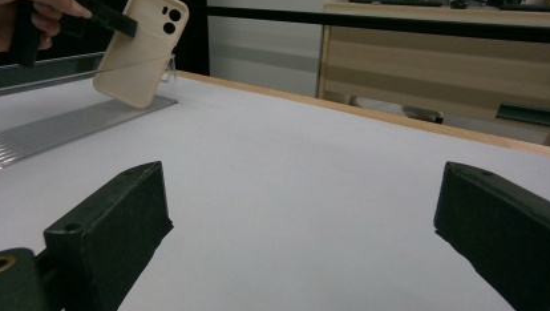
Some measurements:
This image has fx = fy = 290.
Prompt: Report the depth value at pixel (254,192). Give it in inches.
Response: 10.4in.

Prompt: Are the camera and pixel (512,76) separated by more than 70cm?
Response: Yes.

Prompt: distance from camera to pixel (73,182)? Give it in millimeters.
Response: 266mm.

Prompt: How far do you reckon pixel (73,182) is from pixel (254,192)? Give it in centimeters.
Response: 16.9cm.

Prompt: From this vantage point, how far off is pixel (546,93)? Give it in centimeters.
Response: 109.2cm.

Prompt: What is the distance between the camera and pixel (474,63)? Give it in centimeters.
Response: 116.7cm.

